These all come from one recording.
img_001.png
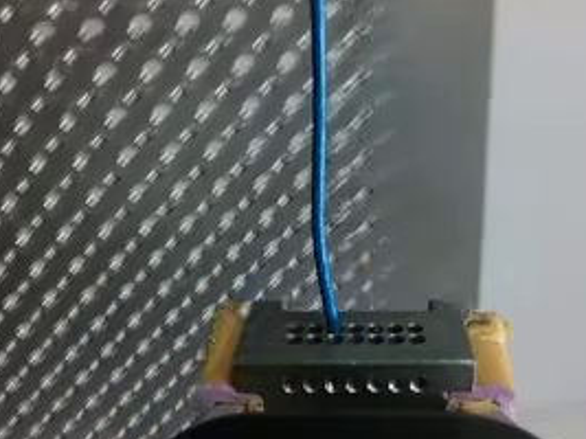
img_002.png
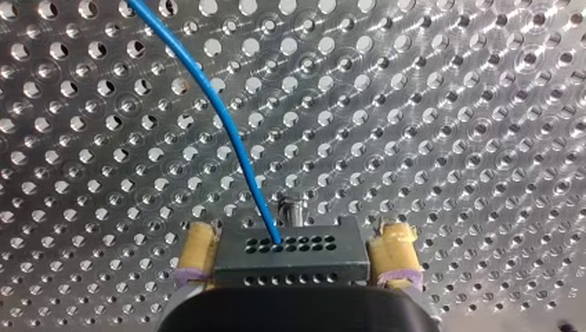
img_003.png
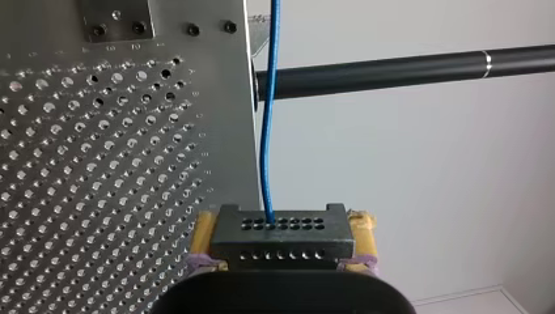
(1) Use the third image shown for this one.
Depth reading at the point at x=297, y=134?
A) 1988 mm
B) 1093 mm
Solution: B)
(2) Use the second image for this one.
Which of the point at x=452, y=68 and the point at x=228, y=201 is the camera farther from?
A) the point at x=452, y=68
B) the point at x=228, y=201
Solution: B)
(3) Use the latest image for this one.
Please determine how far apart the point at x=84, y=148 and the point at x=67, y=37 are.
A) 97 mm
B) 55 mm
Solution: A)
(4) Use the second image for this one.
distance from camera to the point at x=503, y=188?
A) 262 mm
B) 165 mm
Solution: A)
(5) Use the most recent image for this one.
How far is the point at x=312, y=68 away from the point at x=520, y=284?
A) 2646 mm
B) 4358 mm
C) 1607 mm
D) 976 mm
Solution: C)
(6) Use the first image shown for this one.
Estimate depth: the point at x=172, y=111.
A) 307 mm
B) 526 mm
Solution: A)
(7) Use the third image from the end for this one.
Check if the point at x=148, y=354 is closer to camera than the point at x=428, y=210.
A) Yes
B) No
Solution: B)
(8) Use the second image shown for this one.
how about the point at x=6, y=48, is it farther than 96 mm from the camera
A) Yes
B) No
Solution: A)
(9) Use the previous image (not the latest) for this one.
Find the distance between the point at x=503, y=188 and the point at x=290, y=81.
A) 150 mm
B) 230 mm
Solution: A)
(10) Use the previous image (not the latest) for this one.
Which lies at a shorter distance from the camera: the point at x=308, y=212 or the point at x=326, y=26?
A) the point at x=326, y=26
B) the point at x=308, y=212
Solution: A)
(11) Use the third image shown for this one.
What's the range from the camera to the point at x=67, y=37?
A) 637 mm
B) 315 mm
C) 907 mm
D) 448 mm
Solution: B)
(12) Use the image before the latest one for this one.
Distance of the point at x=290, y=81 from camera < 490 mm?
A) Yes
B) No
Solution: A)
